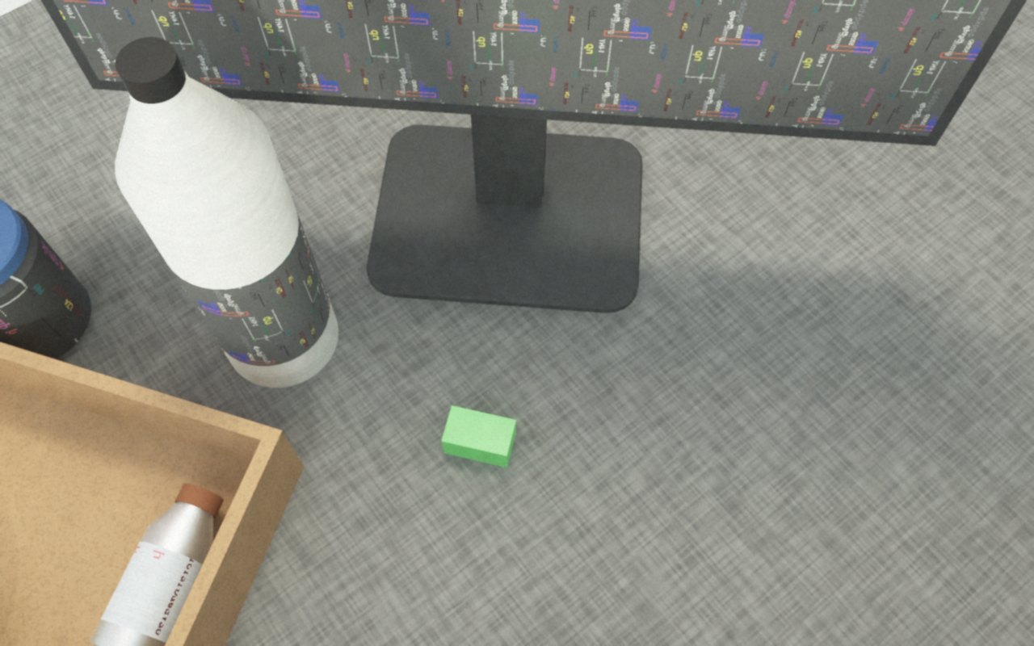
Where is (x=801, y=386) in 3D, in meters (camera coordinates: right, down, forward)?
(0.218, 0.049, 0.732)

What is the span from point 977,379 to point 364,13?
527mm

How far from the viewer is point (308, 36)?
625mm

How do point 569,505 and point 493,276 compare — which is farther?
point 493,276

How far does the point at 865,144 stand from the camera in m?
0.837

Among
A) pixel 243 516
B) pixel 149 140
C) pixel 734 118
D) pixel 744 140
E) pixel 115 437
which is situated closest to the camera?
pixel 149 140

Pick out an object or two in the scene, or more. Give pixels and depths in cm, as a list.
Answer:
- bottle (222, 218): 53.2 cm
- block (479, 436): 68.7 cm

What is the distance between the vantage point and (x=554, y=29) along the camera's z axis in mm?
600

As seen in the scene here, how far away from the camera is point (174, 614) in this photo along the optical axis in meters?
0.622

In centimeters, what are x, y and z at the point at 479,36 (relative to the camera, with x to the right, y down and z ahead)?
(-2.4, -18.3, 61.1)

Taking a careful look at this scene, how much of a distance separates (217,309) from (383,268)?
0.175 meters

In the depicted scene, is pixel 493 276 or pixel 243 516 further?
pixel 493 276

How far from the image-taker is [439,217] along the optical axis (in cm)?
79.1

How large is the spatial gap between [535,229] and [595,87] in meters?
0.167

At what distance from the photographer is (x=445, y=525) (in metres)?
0.683

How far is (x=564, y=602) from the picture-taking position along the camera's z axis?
659mm

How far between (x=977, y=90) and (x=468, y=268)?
495 mm

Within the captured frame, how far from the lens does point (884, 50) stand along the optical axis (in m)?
0.592
